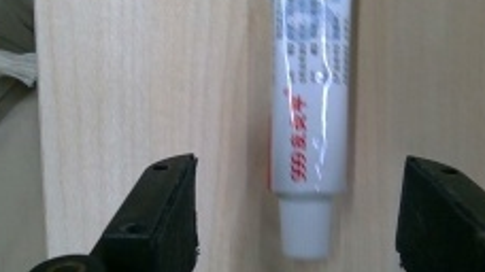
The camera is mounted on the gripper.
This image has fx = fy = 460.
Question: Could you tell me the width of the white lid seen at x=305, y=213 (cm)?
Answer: 1.3cm

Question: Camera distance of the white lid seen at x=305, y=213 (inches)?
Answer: 4.9in

